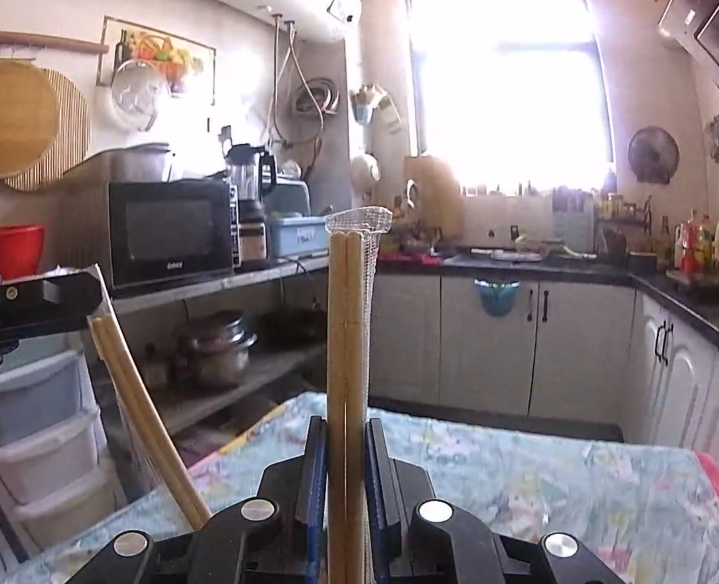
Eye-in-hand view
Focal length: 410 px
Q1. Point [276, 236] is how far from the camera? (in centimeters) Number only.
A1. 147.4

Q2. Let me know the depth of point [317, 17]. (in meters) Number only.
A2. 1.644

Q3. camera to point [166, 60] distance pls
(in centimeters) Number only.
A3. 128.0

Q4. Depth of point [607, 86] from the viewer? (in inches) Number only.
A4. 66.5

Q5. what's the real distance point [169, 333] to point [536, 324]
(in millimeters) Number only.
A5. 1408

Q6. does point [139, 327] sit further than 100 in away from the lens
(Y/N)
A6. N

